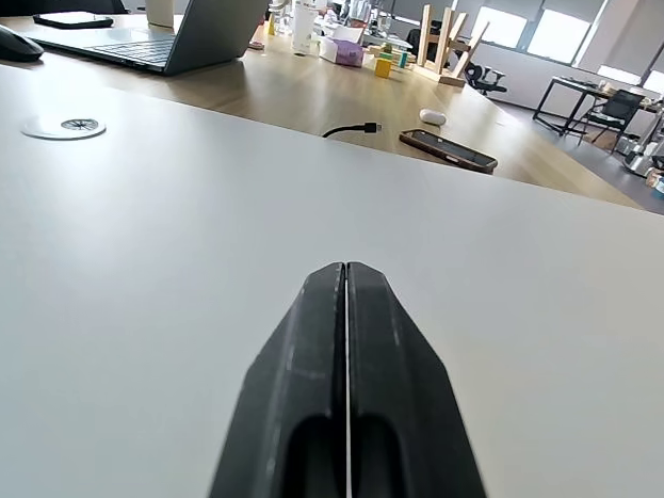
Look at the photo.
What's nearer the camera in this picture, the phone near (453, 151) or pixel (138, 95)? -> Pretty sure it's pixel (138, 95).
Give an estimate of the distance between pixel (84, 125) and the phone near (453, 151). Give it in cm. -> It comes to 48.4 centimeters.
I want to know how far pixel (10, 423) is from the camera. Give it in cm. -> Depth: 11.0 centimeters.
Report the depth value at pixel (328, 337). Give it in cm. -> It's about 6.5 centimeters away.
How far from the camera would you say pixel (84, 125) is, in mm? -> About 309 millimeters from the camera.
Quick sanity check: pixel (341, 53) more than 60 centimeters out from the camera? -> yes
